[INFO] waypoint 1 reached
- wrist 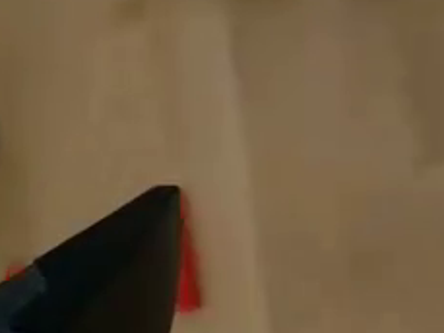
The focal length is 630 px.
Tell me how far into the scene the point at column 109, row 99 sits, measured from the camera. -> 0.357 m.
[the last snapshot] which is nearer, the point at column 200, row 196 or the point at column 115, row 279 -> The point at column 115, row 279.
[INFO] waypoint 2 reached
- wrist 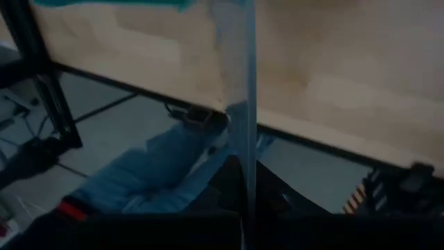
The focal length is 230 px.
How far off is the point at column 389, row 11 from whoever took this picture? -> 0.269 m.
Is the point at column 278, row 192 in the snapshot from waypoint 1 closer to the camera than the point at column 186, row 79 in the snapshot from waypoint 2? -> Yes.
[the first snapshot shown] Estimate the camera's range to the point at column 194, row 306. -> 0.328 m.
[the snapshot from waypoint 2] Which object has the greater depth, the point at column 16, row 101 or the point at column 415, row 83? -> The point at column 16, row 101.
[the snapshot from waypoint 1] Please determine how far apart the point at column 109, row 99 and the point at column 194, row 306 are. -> 0.123 m.
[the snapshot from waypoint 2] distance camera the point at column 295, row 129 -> 0.406 m.
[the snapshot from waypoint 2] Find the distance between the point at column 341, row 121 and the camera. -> 0.367 m.
